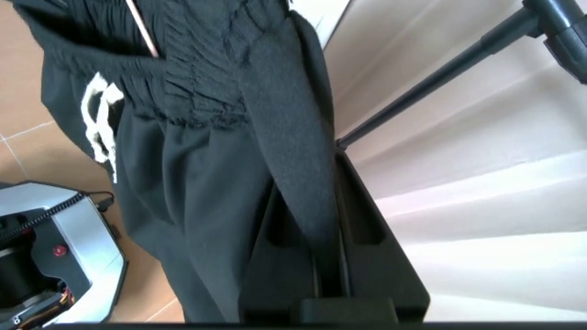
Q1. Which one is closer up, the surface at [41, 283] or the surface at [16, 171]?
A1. the surface at [41, 283]

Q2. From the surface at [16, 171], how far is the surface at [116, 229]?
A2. 38.3 centimetres

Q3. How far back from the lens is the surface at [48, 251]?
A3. 79.1 centimetres

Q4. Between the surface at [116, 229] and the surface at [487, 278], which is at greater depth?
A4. the surface at [116, 229]

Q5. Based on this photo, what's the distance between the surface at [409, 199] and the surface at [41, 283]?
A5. 101.9 centimetres

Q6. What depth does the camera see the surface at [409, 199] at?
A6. 77.9 centimetres

